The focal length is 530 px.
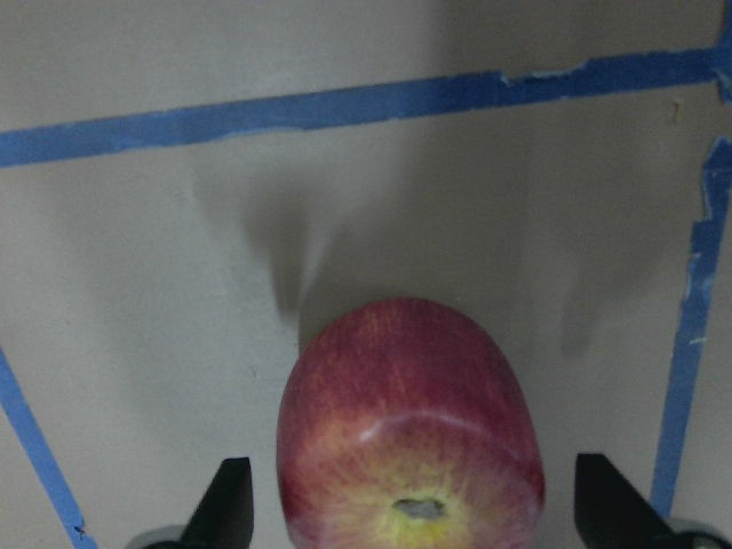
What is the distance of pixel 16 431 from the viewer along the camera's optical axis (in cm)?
19.8

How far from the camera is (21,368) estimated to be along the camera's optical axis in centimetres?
18.6

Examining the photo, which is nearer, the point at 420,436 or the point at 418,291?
the point at 420,436

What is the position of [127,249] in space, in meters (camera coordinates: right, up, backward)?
(-0.076, 0.008, -0.167)

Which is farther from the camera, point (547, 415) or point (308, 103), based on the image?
point (547, 415)

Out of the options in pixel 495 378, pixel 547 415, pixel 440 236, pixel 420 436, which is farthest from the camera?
pixel 547 415

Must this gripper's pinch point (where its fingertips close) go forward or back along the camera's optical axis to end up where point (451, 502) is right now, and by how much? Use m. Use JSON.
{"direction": "back", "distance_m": 0.032}

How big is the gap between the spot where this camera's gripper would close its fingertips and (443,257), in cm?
6.5

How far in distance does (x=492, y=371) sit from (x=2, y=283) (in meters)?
0.157

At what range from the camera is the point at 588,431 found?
0.201 m

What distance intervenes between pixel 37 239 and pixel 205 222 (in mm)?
53

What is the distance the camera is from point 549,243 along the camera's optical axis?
16.8cm

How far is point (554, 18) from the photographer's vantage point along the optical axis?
140mm

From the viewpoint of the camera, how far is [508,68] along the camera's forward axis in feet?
0.476

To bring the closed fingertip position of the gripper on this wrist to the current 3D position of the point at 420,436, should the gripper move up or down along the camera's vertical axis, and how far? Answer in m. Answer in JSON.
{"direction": "up", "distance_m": 0.020}

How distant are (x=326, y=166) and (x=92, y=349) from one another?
0.105m

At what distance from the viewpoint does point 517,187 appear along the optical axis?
160 millimetres

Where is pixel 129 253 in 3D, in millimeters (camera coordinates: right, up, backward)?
(-76, 7, -168)

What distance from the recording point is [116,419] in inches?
7.73

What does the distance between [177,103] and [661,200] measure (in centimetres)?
14.6

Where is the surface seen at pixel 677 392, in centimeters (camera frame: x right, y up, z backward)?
(11.3, -4.3, -19.4)

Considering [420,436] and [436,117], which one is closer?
[420,436]

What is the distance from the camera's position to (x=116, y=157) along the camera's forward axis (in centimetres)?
15.4

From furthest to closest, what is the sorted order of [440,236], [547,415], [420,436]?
[547,415], [440,236], [420,436]

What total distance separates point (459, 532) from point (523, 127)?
0.111 metres

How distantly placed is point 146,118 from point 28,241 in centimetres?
5.8

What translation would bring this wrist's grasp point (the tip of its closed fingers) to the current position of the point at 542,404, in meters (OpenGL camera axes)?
(0.052, 0.010, -0.035)
